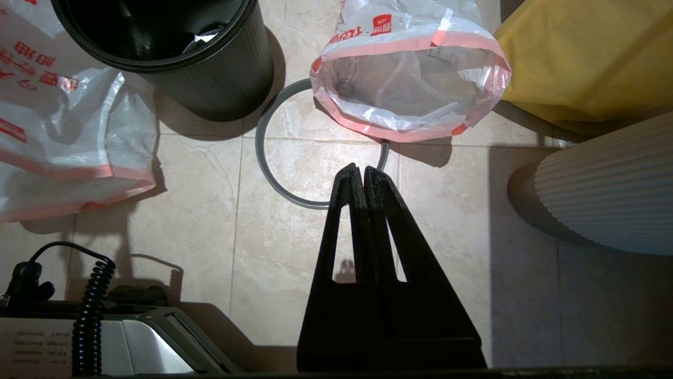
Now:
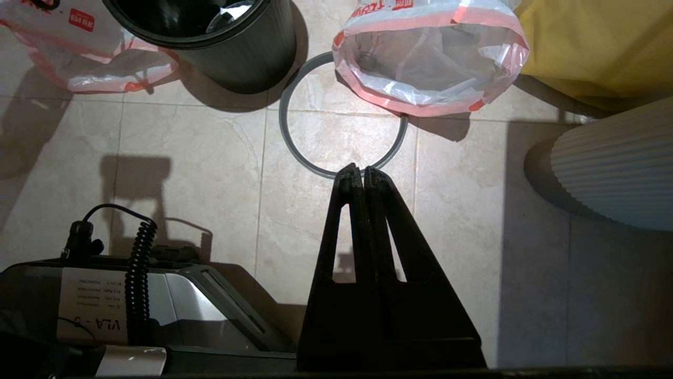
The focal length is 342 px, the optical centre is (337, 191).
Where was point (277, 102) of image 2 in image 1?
[254, 130]
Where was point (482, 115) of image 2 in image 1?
[463, 140]
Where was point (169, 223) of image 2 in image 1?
[135, 260]
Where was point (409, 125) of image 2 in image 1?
[390, 152]
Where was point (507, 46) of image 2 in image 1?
[488, 68]
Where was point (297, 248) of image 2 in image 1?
[276, 283]
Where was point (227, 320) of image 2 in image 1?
[193, 371]
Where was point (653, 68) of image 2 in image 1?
[628, 92]
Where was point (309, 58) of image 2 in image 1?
[286, 85]
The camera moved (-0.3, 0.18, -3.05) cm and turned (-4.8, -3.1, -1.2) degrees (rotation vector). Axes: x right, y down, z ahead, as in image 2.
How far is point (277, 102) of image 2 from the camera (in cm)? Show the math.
In image 1: (254, 130)
Lens distortion: small
Without the rotation = (254, 130) rotated by (4.8, 3.1, 1.2) degrees = (274, 99)
Parallax in x = 274 - 277 = -3 px, too small to triangulate
Depth by eye ≈ 68.6 cm
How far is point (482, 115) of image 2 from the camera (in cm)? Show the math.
In image 1: (463, 140)
Lens distortion: small
Without the rotation = (463, 140) rotated by (4.8, 3.1, 1.2) degrees = (488, 112)
Parallax in x = 488 - 482 = 6 px, too small to triangulate
Depth by eye ≈ 66.4 cm
